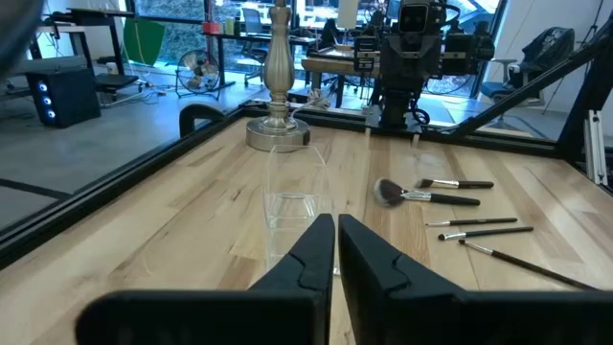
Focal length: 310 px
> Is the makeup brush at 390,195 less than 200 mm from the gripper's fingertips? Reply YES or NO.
NO
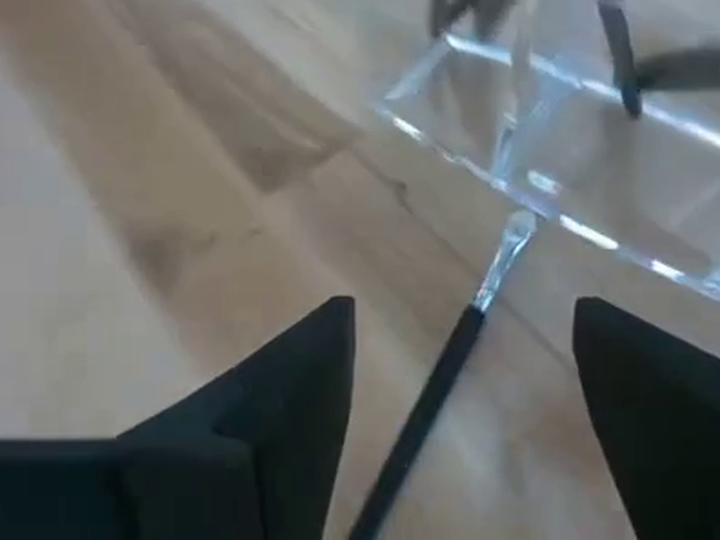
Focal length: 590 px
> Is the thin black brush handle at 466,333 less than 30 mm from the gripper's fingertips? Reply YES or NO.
NO
